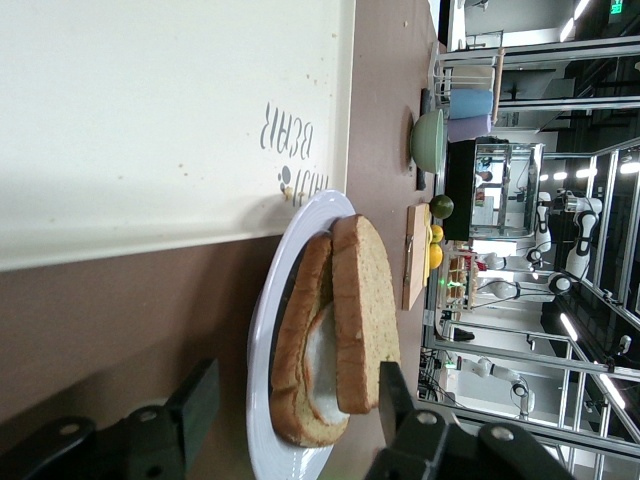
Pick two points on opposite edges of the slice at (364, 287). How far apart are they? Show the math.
Real span ≈ 13.8 cm
Edges: (362, 216), (369, 410)
Span in pixels = √((369 − 362)² + (410 − 216)²) = 194 px
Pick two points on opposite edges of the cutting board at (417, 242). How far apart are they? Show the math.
Real span ≈ 24.2 cm
Edges: (414, 302), (419, 204)
Span in pixels = √((419 − 414)² + (302 − 204)²) = 98 px
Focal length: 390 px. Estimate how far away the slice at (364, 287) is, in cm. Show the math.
Depth = focal length × real span ÷ span in pixels = 390 × 13.8 ÷ 194 = 27.7 cm
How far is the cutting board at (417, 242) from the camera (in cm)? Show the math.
Depth = focal length × real span ÷ span in pixels = 390 × 24.2 ÷ 98 = 96.3 cm
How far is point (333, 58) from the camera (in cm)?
34.9
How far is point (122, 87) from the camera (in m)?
0.146
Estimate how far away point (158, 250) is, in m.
0.172
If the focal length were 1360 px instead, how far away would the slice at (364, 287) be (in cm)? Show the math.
Depth = focal length × real span ÷ span in pixels = 1360 × 13.8 ÷ 194 = 96.7 cm
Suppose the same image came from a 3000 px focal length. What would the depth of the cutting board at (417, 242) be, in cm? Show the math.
Depth = focal length × real span ÷ span in pixels = 3000 × 24.2 ÷ 98 = 740.8 cm
